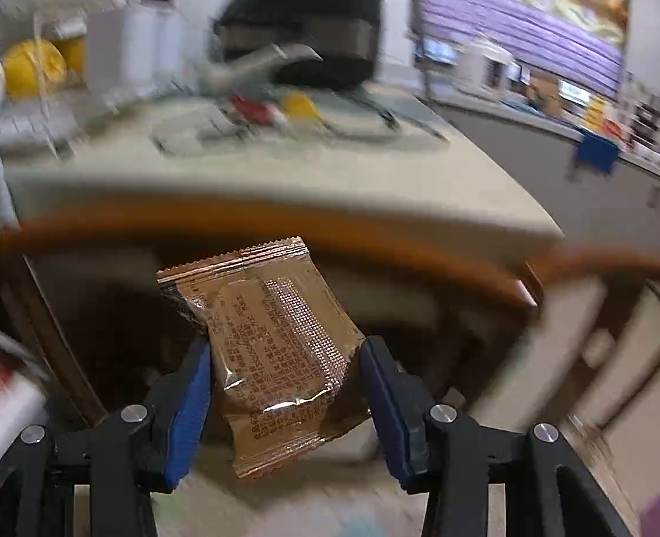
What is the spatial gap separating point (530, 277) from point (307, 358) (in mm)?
187

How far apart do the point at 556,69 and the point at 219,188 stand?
89.30 inches

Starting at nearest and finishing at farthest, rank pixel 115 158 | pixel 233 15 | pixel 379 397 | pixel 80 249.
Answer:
pixel 379 397
pixel 80 249
pixel 115 158
pixel 233 15

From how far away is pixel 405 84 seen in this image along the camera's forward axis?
4.209 ft

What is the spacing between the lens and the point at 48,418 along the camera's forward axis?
11.92 inches

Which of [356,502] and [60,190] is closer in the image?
[60,190]

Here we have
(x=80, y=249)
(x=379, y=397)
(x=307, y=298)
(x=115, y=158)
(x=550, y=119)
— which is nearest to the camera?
(x=379, y=397)

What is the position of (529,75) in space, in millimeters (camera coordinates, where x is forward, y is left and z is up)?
(1626, -1193, 1081)

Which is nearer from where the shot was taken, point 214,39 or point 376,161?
point 376,161

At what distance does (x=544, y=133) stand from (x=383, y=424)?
1678 mm

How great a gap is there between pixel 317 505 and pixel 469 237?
0.36 meters

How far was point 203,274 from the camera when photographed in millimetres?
132

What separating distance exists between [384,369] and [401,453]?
0.03 metres

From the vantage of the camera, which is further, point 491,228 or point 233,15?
point 233,15

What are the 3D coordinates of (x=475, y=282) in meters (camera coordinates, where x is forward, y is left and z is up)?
(0.226, -0.098, -0.010)

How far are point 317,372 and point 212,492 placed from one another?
37.7 centimetres

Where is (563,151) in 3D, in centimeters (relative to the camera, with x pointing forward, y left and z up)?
(135.8, -111.3, 51.9)

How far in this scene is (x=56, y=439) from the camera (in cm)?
6.2

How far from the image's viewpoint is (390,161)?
32.3cm

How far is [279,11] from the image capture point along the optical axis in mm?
598

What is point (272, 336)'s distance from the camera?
0.12m

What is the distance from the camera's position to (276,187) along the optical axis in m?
0.25

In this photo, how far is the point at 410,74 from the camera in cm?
152.2
